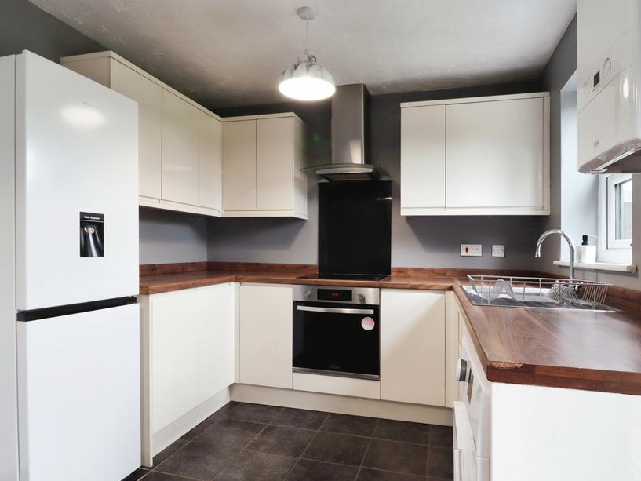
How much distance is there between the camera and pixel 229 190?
10.4ft

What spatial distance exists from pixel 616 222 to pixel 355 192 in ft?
5.76

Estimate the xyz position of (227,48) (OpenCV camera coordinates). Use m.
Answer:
(-0.56, -1.17, 2.45)

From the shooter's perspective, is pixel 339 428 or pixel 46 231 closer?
pixel 46 231

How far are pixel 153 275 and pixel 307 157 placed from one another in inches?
59.6

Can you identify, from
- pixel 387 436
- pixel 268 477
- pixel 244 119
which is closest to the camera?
pixel 268 477

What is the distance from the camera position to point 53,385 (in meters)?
1.51

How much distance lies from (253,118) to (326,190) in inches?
31.4

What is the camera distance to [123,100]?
6.08 ft

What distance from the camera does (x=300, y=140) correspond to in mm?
3174

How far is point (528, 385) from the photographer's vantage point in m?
0.72

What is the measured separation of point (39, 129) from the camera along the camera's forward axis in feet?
4.86

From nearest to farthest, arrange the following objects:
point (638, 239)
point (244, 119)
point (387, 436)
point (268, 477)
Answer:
point (638, 239) < point (268, 477) < point (387, 436) < point (244, 119)

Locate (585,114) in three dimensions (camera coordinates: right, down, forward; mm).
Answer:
(806, -381, 1181)

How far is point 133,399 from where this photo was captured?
1.88m

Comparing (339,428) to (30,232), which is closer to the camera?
(30,232)

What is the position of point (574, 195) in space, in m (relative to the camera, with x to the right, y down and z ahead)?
(1.46, -0.26, 2.22)

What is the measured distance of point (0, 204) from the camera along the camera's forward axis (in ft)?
4.80

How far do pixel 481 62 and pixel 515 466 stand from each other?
99.2 inches

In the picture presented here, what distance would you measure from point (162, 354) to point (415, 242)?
1.95 metres

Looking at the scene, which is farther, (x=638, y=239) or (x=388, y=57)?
(x=388, y=57)

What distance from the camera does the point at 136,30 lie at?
225cm

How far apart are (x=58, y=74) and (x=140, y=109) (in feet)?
2.34
